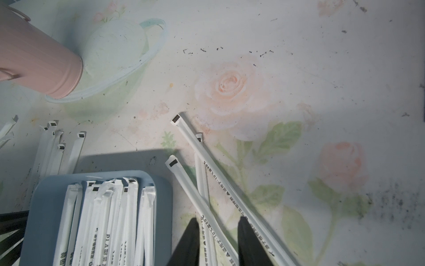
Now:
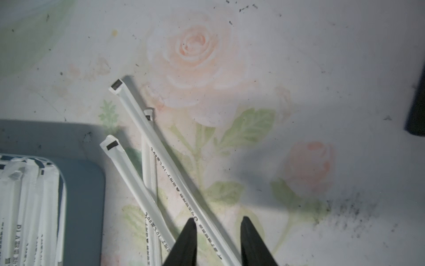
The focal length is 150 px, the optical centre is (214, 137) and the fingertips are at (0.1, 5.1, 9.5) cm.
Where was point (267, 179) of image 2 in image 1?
[304, 179]
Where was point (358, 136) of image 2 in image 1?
[381, 133]
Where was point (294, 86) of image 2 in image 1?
[313, 101]
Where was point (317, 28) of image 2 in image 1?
[324, 57]
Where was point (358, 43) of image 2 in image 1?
[361, 61]
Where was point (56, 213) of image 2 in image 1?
[135, 222]
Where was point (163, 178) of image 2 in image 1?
[213, 187]
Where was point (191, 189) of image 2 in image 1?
[238, 193]
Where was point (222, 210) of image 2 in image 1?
[267, 211]
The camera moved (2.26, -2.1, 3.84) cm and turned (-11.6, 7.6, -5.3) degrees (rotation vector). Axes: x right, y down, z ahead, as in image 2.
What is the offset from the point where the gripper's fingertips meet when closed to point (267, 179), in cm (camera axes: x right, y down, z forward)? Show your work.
In image 1: (304, 179)
Lens distortion: small
Corrected for the turn = (304, 179) rotated by (11.6, -7.6, 5.3) degrees = (274, 152)
Disparity in y = 152 − 179 = -27 px
Pixels from centre = 152 − 137 = 15 px
Depth = (focal length × move down − pixels from centre × move ahead) / disparity = (150 × (-2.1) − 15 × 3.84) / (-27) = (-315 − 57.6) / (-27) = -372.6 / (-27) = 13.8 cm
Right of the camera ≈ 4.9 cm
Down from the camera ≈ 3.6 cm
From the fingertips = (right, down, depth) − fingertips = (4.9, 3.6, 13.8) − (0.1, 5.1, 9.5) = (4.8, -1.5, 4.3) cm
Between the fingers? no
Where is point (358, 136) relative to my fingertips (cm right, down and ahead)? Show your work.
In image 1: (381, 133)
Lens distortion: small
Corrected for the turn = (381, 133) rotated by (11.6, -7.6, 5.3) degrees = (345, 118)
Disparity in y = 118 − 136 = -18 px
Pixels from centre = 118 − 137 = -19 px
Depth = (focal length × move down − pixels from centre × move ahead) / disparity = (150 × (-2.1) − (-19) × 3.84) / (-18) = (-315 − (-72.96)) / (-18) = -242.04 / (-18) = 13.4 cm
Right of the camera = (x − centre x) × depth / focal length = (358 − 214) × 13.4 / 150 = 12.9 cm
Down from the camera = (y − centre y) × depth / focal length = (136 − 137) × 13.4 / 150 = -0.1 cm
From the fingertips = (right, down, depth) − fingertips = (12.9, -0.1, 13.4) − (0.1, 5.1, 9.5) = (12.8, -5.2, 3.9) cm
Between the fingers? no
